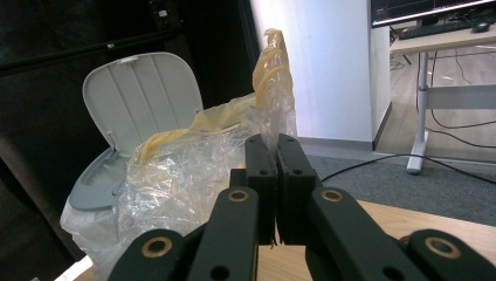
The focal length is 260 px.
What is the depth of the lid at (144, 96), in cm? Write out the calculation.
Real size: about 16.9 cm
Edges: (94, 121), (192, 73)
Apparent size = sqrt((192 - 94)^2 + (121 - 73)^2) = 109 px
Distance = focal length * real size / apparent size = 260 * 16.9 / 109 = 40.3 cm
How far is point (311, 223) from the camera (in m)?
0.075
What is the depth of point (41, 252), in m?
1.072
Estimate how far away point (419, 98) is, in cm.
153.9
